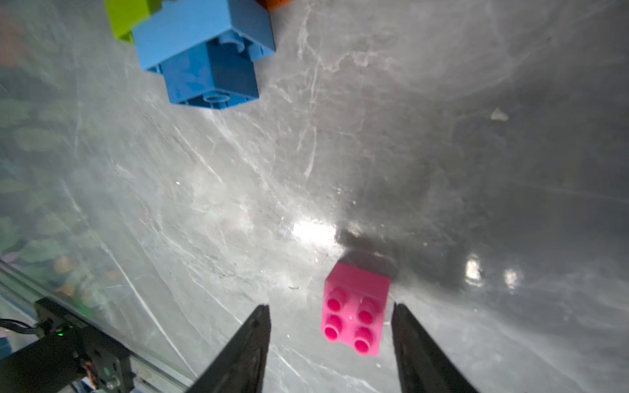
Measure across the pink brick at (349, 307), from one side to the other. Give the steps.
Real size ≈ 2.9 cm
Edge pixels: (323, 303), (384, 314)
Size in pixels = sqrt((384 - 323)^2 + (314 - 303)^2) = 62 px
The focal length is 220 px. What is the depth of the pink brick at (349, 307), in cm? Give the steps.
Depth = focal length * real size / size in pixels = 220 * 2.9 / 62 = 10.3 cm
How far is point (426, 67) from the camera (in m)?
0.094
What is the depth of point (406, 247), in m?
0.112
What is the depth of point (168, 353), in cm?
22.3
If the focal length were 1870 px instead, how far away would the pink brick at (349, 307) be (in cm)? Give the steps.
Depth = focal length * real size / size in pixels = 1870 * 2.9 / 62 = 87.5 cm
